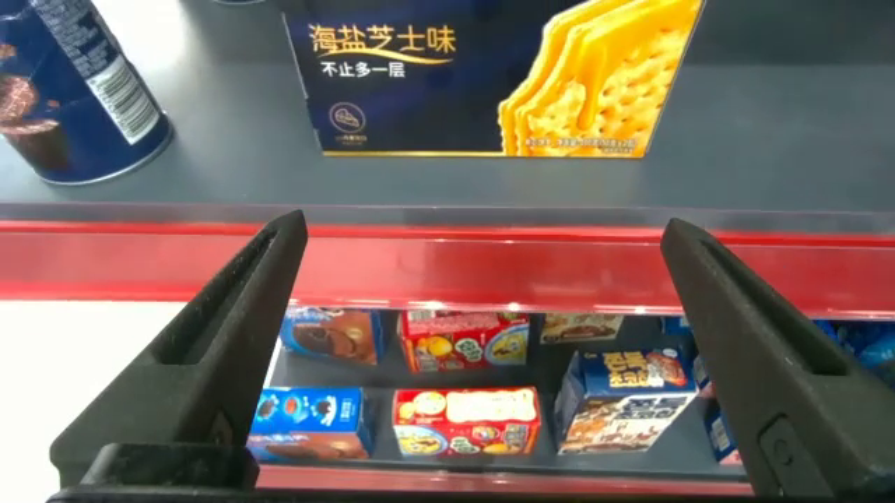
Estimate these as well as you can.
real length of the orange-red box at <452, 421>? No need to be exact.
Looks like 6 in.
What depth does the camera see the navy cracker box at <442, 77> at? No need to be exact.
Looks like 7 in.
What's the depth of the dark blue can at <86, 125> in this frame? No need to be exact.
7 in from the camera.
